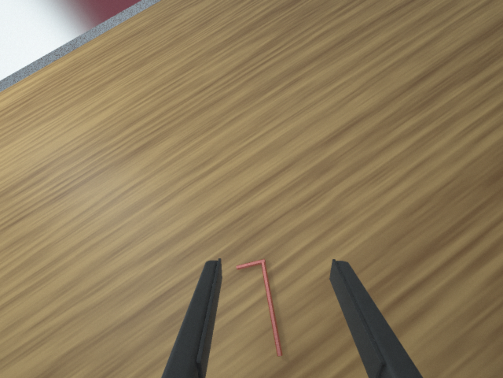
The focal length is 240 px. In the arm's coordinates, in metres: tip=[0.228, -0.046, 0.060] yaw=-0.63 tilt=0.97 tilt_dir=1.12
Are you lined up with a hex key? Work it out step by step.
Hex key: pixel (269, 301)
Going straight down, the gripper lands at: (295, 295)
Error right in the picture: about -0.018 m
Error up in the picture: about -0.003 m
Picture right, in the arm's axes = (cos(yaw), sin(yaw)) = (cos(-0.63), sin(-0.63)) = (0.808, -0.589)
Picture up, in the arm's axes = (-sin(yaw), cos(yaw)) = (0.589, 0.808)
Move = error right * picture right + error up * picture up = -0.018 * (0.808, -0.589) + (-0.003) * (0.589, 0.808) = (-0.016, 0.008) m
Target = tip + move = (0.228, -0.046) + (-0.016, 0.008) = (0.212, -0.038) m
Length of the move = sqrt((-0.016)^2 + 0.008^2) = 0.018 m
Lined up (within 0.02 m)? 0.018 < 0.02, so yes
